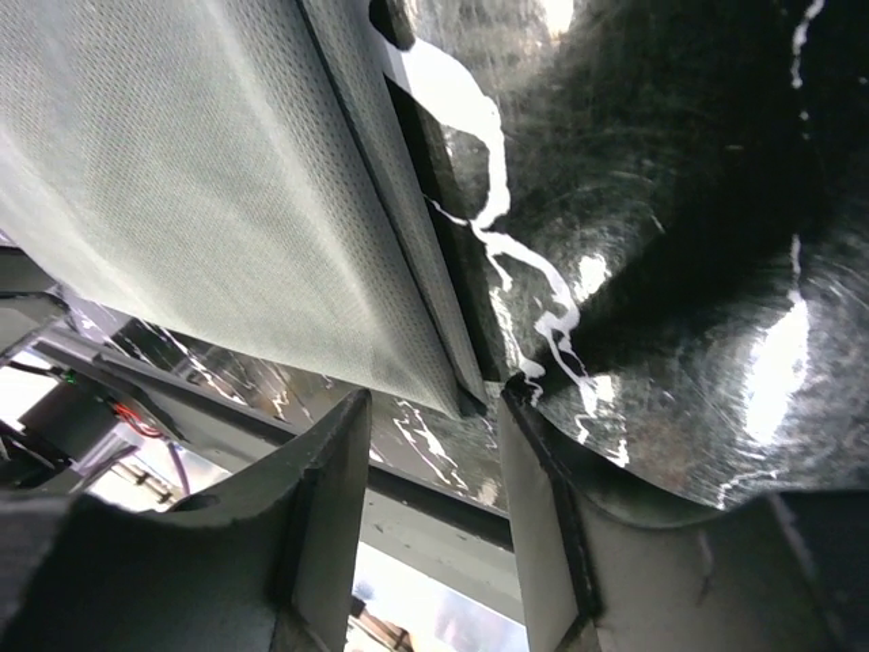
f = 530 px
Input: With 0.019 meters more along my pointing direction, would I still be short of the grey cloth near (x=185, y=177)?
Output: yep
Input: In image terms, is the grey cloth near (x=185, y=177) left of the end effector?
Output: yep
